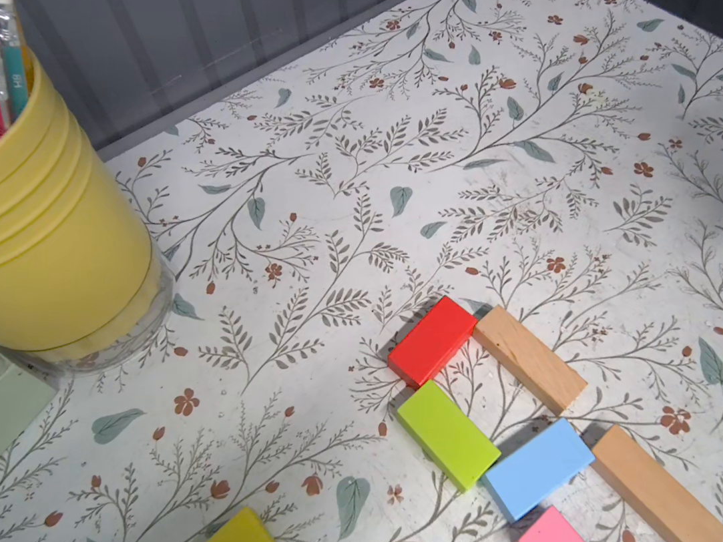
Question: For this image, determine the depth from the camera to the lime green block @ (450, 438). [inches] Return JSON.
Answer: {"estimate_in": 10.5}

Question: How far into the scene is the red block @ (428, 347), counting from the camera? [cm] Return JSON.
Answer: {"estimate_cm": 29.5}

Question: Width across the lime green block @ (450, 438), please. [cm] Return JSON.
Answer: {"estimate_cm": 3.2}

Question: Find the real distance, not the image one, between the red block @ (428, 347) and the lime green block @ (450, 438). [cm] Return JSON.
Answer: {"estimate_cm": 5.8}

